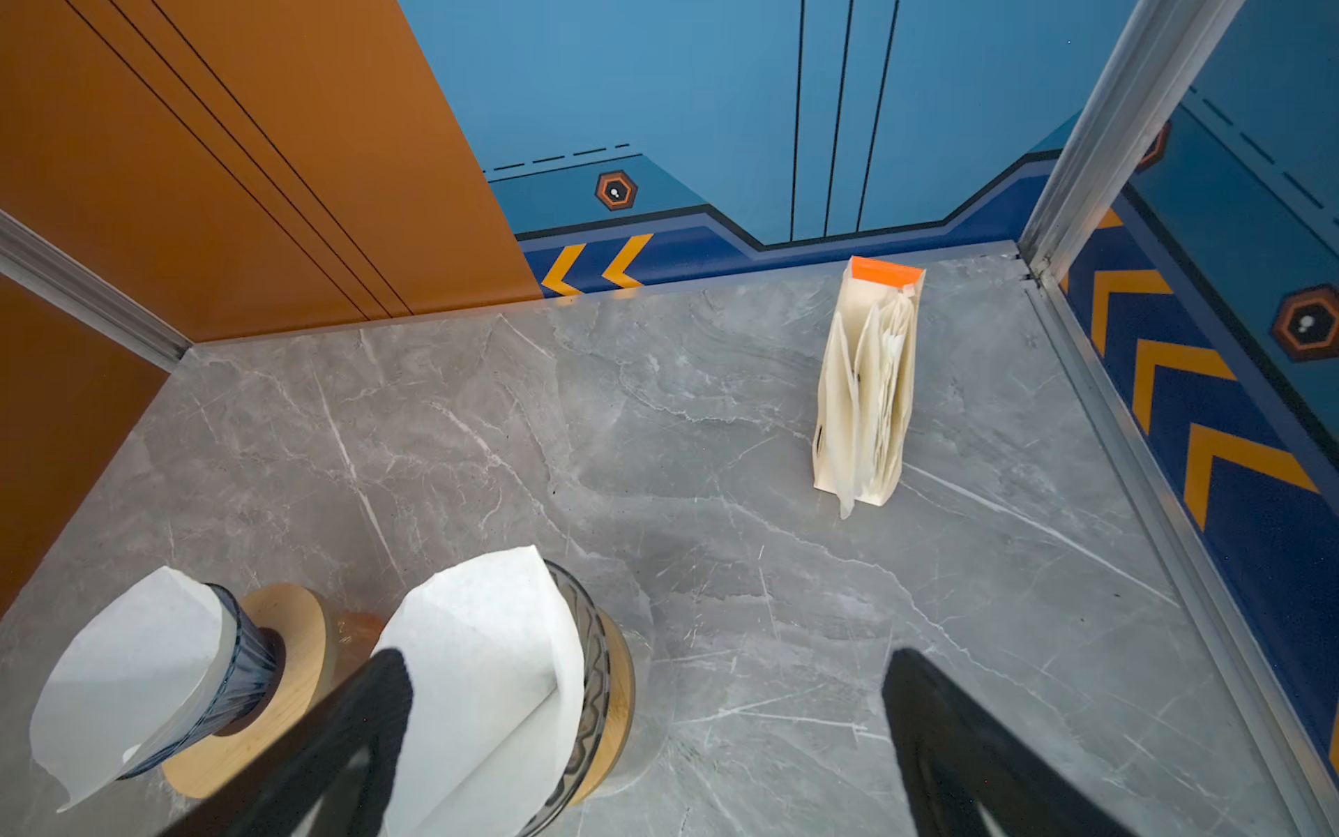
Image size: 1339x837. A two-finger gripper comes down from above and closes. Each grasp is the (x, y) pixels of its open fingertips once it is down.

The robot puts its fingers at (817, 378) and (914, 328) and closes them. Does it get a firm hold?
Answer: No

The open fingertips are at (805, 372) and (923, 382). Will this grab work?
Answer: Yes

